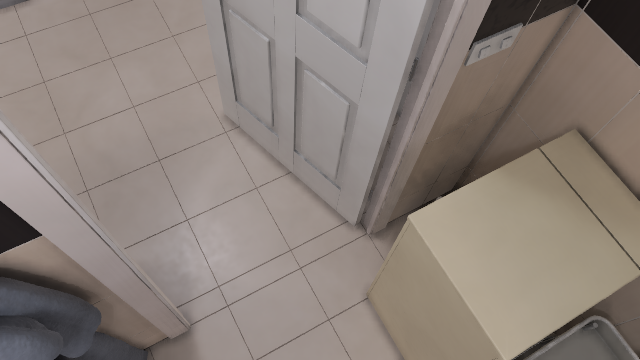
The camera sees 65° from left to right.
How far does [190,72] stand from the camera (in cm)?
256.3

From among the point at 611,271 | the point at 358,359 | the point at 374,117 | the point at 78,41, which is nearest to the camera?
the point at 611,271

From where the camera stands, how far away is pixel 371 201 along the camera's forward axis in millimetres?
2039

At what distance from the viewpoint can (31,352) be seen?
939mm

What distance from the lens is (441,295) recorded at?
4.537ft

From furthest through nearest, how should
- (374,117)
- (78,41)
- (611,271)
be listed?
(78,41) > (374,117) > (611,271)

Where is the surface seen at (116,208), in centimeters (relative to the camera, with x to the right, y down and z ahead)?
(-88.9, 12.4, 221.4)

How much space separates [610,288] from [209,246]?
1491mm

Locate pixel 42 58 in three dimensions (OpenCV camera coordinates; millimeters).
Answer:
(-1397, -612, 2552)

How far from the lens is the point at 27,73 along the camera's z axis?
2506 millimetres

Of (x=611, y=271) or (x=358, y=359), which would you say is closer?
(x=611, y=271)

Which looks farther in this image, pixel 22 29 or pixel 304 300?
pixel 22 29

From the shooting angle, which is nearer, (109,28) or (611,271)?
(611,271)

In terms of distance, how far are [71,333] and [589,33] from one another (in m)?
1.500

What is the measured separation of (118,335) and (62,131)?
3.773 feet

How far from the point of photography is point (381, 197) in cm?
188.9

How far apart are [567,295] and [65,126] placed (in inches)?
86.52

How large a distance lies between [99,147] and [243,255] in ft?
2.825

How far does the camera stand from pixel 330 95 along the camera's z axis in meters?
1.615

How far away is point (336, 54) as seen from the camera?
1.434 meters

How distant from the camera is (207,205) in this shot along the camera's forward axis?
2244 millimetres

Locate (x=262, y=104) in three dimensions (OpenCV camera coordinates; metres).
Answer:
(-0.233, -0.305, 2.051)

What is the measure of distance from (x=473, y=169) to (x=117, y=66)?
1797 millimetres
